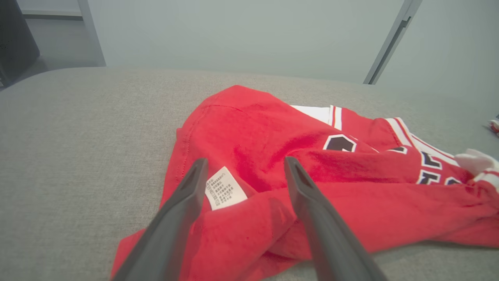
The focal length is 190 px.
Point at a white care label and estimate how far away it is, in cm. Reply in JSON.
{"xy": [224, 192], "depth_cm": 13.7}
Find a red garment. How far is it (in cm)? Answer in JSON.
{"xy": [245, 130], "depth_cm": 18.3}
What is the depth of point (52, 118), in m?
0.22
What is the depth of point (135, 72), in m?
0.33
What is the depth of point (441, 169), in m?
0.16
